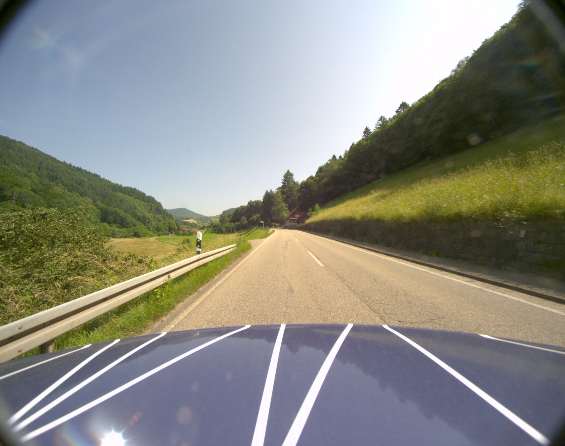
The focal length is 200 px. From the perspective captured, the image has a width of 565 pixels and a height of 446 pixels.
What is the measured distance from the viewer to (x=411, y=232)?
10.7 meters

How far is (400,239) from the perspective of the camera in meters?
11.6

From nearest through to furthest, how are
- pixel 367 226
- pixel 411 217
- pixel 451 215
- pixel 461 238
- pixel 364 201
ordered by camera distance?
pixel 461 238
pixel 451 215
pixel 411 217
pixel 367 226
pixel 364 201

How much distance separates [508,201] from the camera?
21.5 ft

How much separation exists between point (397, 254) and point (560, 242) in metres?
5.45

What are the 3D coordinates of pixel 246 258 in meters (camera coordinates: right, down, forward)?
(-1.88, 1.67, 9.92)

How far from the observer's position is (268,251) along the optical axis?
12499 mm

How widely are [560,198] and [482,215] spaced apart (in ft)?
6.05

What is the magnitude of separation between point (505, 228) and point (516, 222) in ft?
1.88

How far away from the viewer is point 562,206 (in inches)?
201

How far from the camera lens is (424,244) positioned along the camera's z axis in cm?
967

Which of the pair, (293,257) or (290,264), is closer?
(290,264)

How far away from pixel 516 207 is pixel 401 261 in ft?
12.8

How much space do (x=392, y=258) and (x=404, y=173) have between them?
71.7 m

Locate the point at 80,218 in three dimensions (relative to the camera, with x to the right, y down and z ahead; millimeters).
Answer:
(-6620, -227, 6456)

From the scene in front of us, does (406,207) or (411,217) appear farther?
(406,207)

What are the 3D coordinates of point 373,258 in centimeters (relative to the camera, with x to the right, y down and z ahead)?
(433, 161, 953)

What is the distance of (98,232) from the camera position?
288 inches

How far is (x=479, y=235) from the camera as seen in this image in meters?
7.04

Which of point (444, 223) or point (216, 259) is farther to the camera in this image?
point (444, 223)

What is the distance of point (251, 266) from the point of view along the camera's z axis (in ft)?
26.6

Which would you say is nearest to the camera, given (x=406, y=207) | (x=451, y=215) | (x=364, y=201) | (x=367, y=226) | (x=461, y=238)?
(x=461, y=238)

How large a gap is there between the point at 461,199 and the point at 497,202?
5.60 ft
